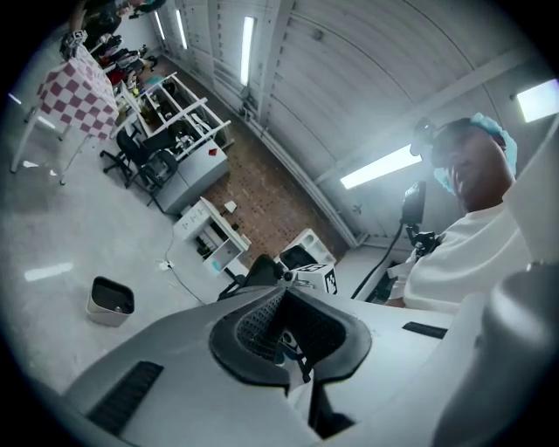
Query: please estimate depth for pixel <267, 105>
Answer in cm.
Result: 215 centimeters
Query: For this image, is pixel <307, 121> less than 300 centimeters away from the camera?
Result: yep
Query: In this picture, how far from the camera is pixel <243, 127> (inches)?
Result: 106 inches
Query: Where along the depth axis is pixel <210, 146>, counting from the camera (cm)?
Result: 197 centimeters
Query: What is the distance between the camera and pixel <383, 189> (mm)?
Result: 1715 millimeters
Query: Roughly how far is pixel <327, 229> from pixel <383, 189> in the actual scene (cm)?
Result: 157 centimeters
